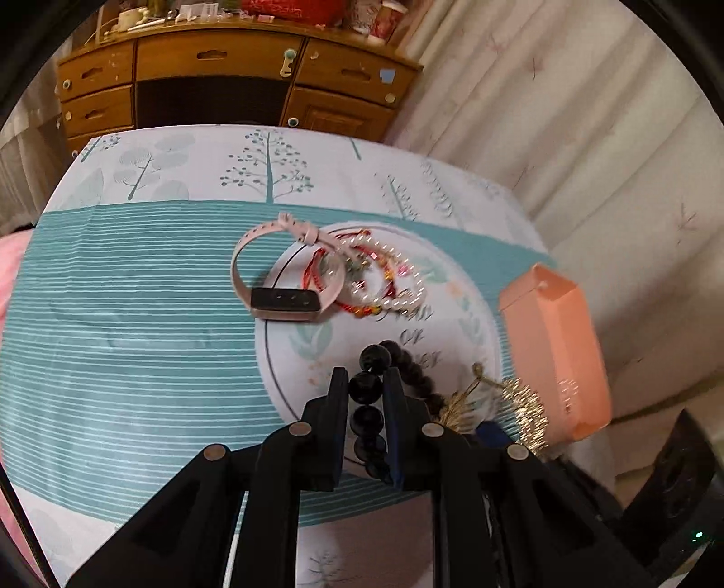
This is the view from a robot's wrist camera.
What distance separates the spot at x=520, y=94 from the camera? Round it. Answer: 37 cm
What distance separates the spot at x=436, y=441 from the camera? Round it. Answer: 7 cm
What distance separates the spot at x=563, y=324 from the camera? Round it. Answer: 29 cm
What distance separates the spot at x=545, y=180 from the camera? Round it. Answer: 39 cm
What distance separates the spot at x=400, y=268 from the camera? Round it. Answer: 23 cm
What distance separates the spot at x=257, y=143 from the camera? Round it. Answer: 24 cm
